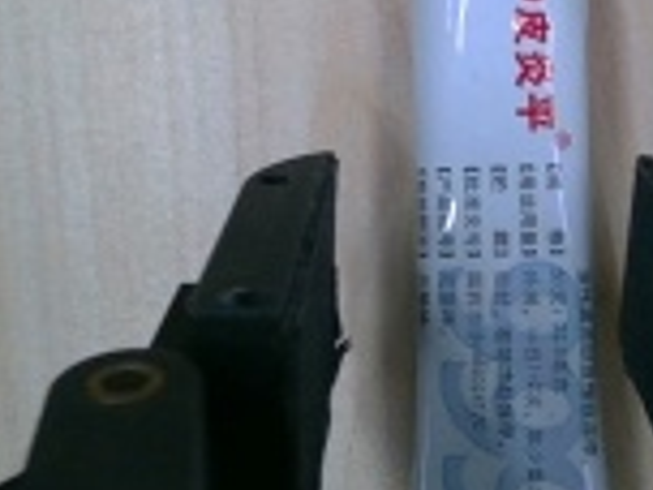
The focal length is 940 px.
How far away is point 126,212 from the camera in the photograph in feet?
0.42

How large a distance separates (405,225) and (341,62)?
0.078ft

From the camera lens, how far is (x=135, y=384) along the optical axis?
0.07 metres

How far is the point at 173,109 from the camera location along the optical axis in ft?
0.42

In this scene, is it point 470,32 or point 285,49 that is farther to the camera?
point 285,49

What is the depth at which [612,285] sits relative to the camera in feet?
0.33

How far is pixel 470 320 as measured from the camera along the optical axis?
0.10 meters

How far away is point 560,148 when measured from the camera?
0.332 ft

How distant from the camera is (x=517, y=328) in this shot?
0.10 m

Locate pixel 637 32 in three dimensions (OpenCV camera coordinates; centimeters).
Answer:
(4.1, -2.8, 11.8)

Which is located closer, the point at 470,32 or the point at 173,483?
the point at 173,483

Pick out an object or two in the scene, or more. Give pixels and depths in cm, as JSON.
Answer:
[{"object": "white tube", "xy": [504, 75], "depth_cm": 10.2}]

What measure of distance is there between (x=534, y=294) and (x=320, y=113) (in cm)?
4.0

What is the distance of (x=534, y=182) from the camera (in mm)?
101

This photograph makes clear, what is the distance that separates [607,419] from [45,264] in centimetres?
7.6

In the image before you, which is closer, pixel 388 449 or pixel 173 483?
pixel 173 483

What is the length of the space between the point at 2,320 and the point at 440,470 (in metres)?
0.06

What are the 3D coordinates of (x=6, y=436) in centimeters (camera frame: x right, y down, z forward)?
(-4.2, 2.5, 13.0)
